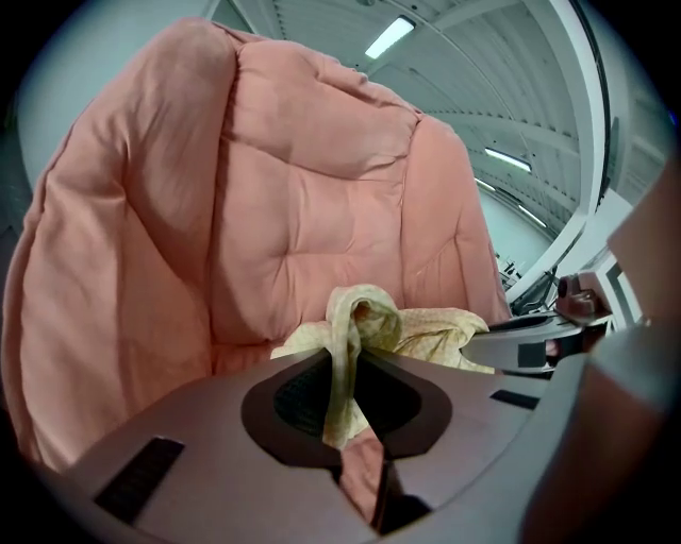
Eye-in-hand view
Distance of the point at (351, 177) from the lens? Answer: About 27.0 centimeters.
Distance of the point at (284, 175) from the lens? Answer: About 21.3 centimeters.
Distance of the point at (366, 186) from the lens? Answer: About 28.3 centimeters.
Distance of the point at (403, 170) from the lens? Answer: About 29.9 centimeters.
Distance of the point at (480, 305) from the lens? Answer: About 25.3 centimeters.
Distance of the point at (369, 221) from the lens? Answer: About 29.7 centimeters.
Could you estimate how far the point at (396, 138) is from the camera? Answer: About 24.6 centimeters.
